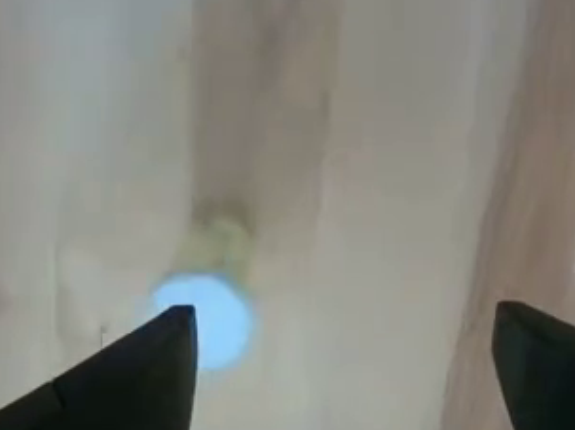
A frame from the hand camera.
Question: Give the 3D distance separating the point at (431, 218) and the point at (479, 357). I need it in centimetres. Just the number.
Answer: 5.4

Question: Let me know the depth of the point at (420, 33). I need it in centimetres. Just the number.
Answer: 18.4

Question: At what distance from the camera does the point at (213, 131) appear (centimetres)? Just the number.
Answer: 19.3

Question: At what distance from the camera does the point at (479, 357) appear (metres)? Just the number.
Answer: 0.213

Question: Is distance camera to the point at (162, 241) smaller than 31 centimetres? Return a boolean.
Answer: True

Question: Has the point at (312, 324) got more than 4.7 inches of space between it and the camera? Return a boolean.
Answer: True

